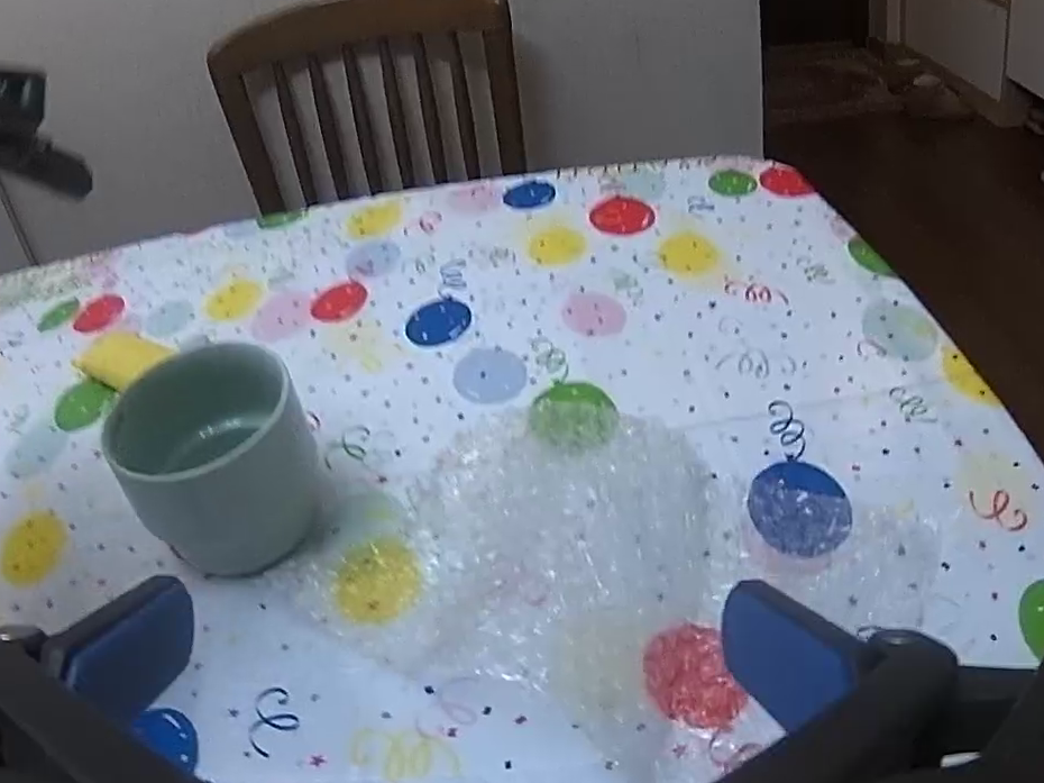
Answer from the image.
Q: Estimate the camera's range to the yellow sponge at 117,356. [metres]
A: 0.493 metres.
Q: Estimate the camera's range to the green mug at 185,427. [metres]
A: 0.383 metres.
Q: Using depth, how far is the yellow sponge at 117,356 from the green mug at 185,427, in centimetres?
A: 14.3 centimetres.
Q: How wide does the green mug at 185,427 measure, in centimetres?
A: 8.1 centimetres.
